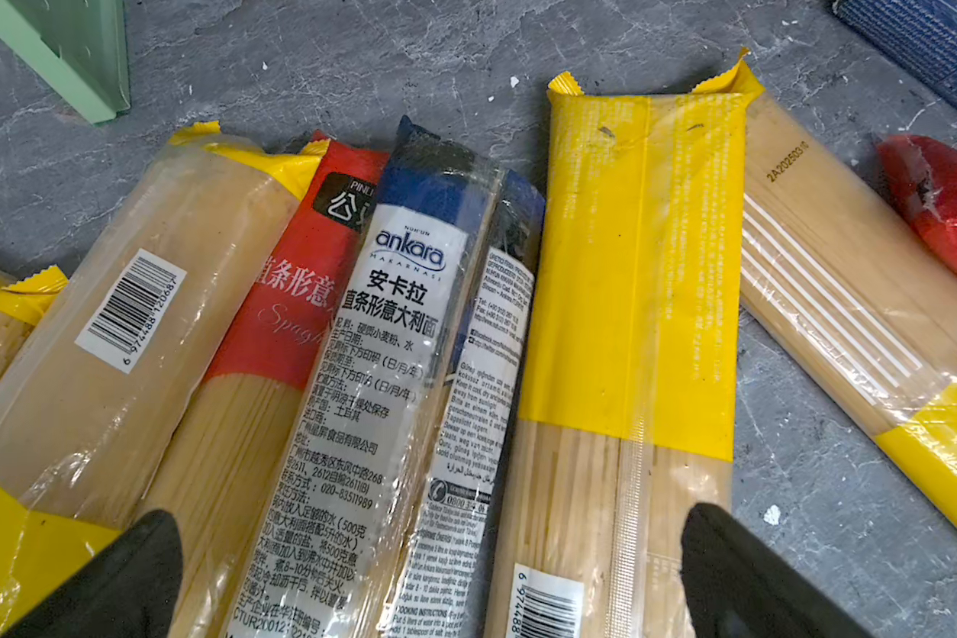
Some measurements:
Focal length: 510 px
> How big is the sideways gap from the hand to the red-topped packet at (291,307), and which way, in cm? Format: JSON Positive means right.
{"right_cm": -5.4}
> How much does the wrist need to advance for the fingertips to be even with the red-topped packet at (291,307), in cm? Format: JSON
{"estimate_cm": 11.1}
